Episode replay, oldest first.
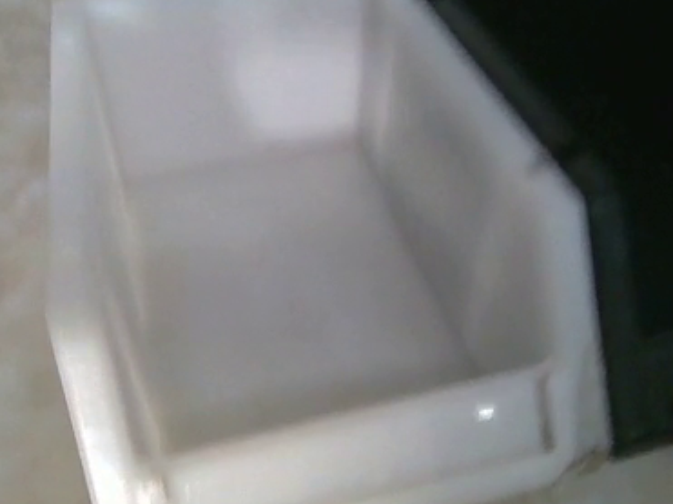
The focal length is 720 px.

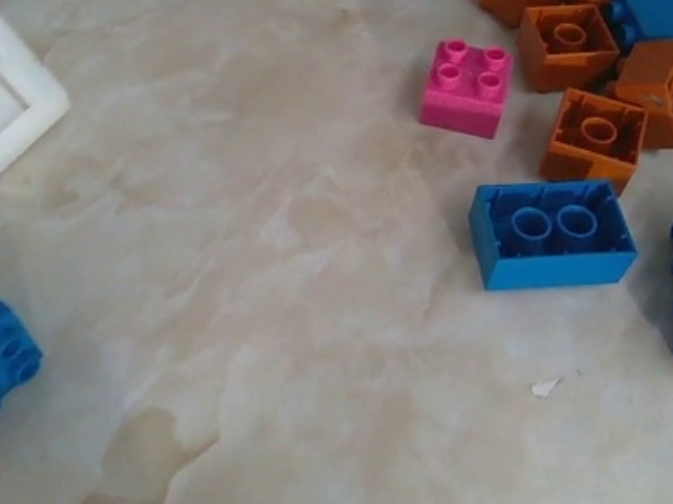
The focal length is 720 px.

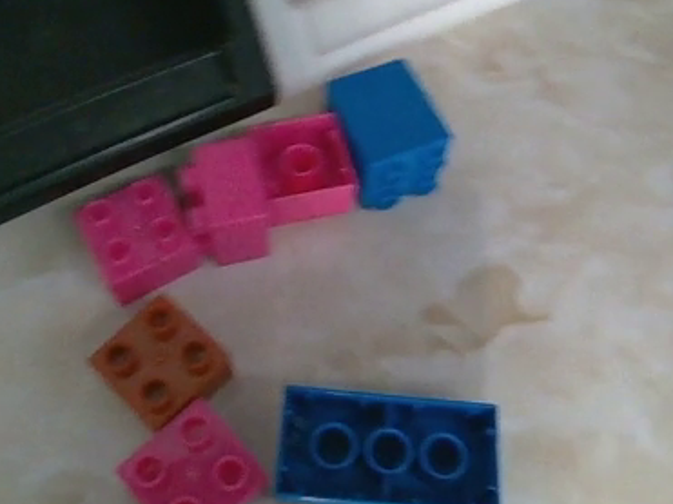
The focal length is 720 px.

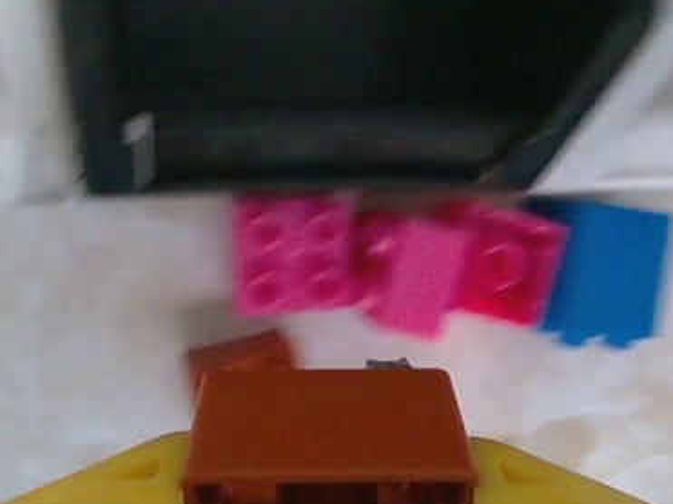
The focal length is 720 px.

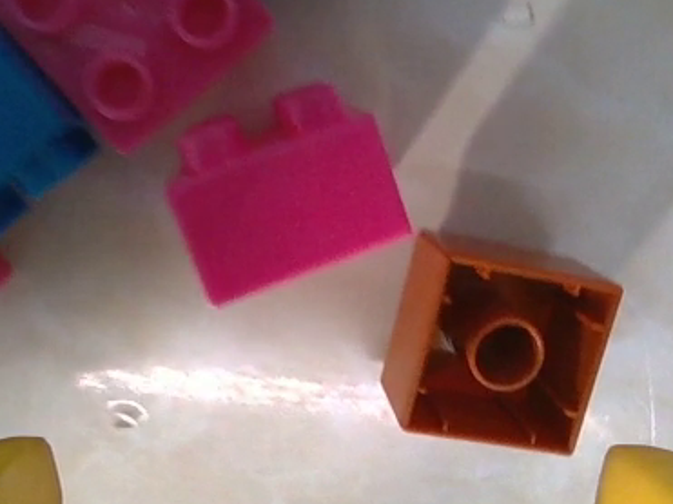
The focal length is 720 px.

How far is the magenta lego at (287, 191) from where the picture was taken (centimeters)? 10.0 centimeters.
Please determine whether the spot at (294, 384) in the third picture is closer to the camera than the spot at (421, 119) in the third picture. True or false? True.
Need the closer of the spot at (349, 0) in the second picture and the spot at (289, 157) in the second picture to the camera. The spot at (289, 157) in the second picture.
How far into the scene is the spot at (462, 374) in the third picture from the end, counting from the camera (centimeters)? 24.2 centimeters.
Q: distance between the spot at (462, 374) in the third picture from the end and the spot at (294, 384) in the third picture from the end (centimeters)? 6.1 centimeters.
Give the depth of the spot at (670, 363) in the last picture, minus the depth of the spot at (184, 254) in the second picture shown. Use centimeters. -10.5 centimeters.
